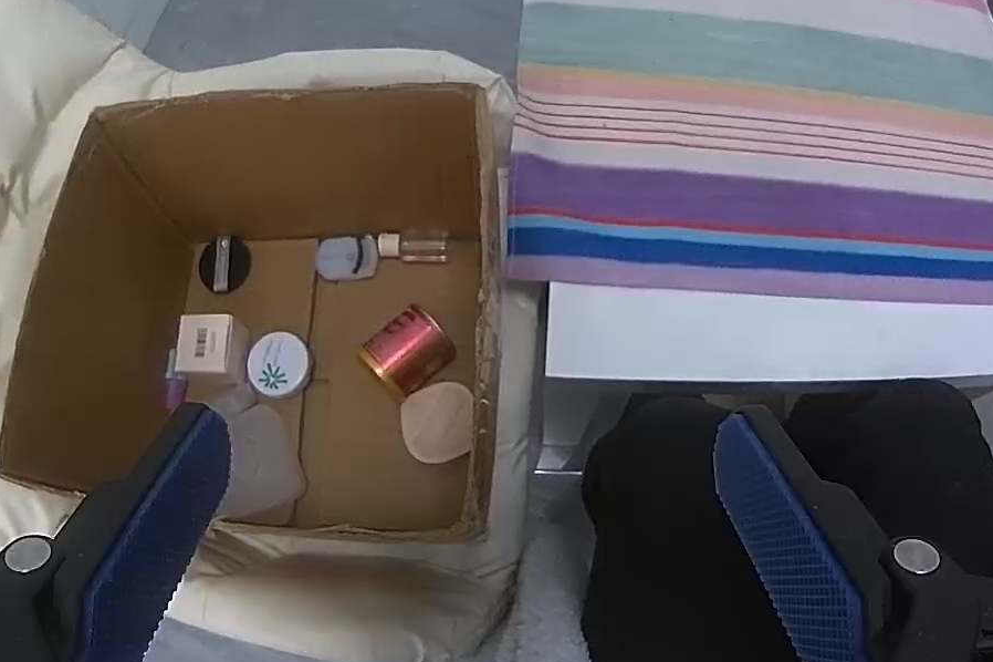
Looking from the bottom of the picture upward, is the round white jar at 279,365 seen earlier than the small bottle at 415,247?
yes
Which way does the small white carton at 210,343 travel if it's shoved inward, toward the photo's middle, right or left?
right
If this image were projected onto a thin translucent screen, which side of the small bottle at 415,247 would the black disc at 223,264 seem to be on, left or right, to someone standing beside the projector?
left
